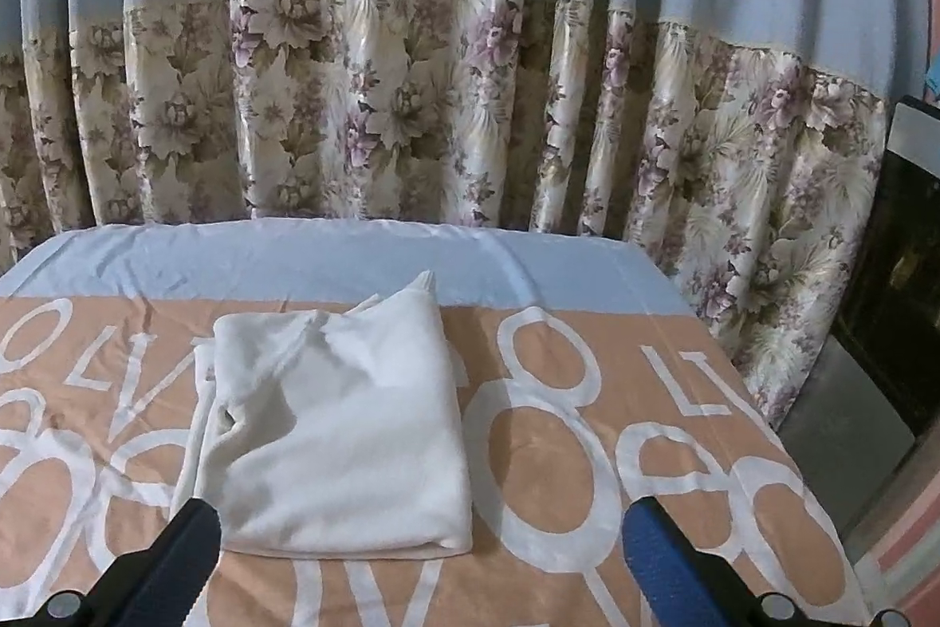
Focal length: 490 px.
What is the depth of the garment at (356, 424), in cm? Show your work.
Physical size ≈ 19.3 cm
Endpoints: (187, 449), (459, 410)
Size in the image = √((459 - 187)² + (449 - 410)²) = 275 px
Depth = focal length × physical size / size in the image = 490 × 19.3 / 275 = 34.4 cm
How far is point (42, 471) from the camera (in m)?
0.313
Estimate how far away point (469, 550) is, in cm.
29.2
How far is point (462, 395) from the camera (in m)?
0.423
